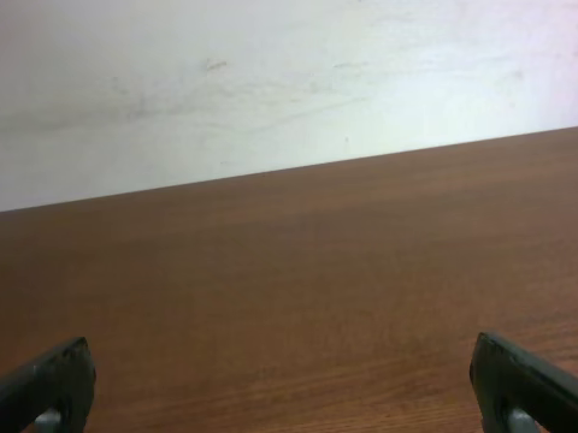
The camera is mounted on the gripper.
nearer the camera? the spot at pixel (450, 136) or the spot at pixel (359, 187)
Answer:
the spot at pixel (359, 187)
nearer the camera? the spot at pixel (437, 146) or the spot at pixel (574, 414)
Answer:
the spot at pixel (574, 414)
nearer the camera? the spot at pixel (0, 31) or the spot at pixel (469, 262)
Answer:
the spot at pixel (469, 262)
How far back from the lens is the spot at pixel (276, 225), in centimeters?
Answer:
about 48.2 cm
The spot at pixel (450, 136) and the spot at pixel (0, 31): distance, in centimeters?
Answer:
about 65.9 cm
distance from the spot at pixel (469, 262) to the spot at pixel (574, 414), in centimeters?
Answer:
about 34.2 cm
